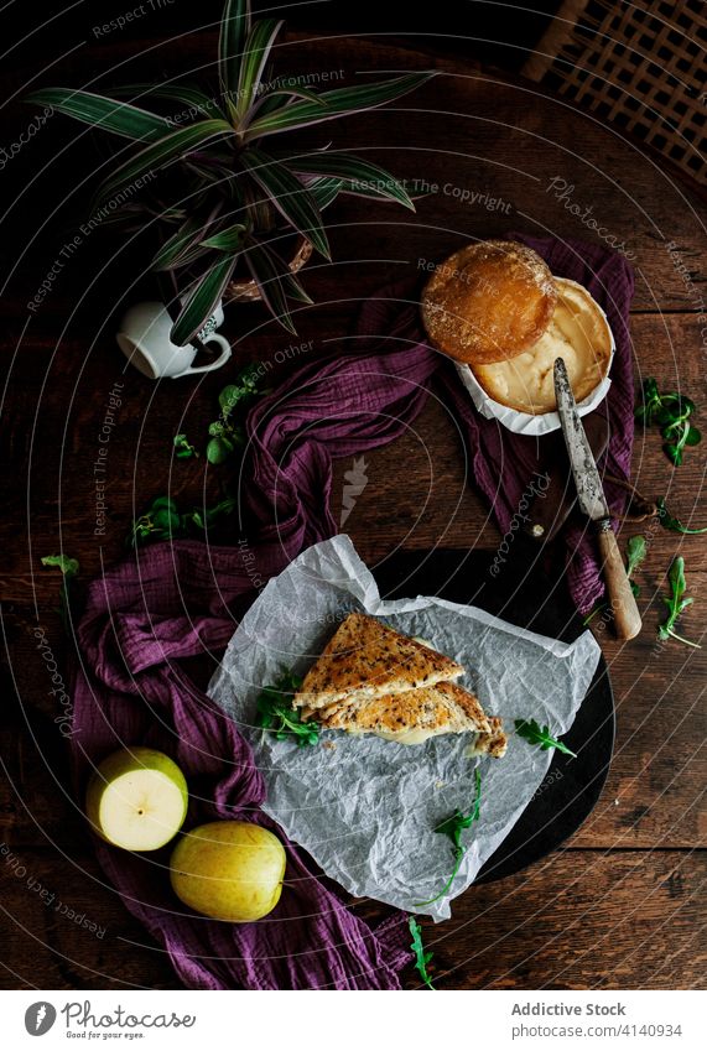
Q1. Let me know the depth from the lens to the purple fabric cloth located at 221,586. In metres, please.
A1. 1.049 metres

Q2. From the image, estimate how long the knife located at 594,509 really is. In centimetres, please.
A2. 20.9 centimetres

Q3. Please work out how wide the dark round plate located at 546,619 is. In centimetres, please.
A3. 21.6 centimetres

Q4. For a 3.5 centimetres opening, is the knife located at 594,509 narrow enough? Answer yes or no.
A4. yes

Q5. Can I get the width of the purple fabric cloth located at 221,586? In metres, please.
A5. 0.328 metres

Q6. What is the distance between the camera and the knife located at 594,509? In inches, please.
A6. 41.6 inches

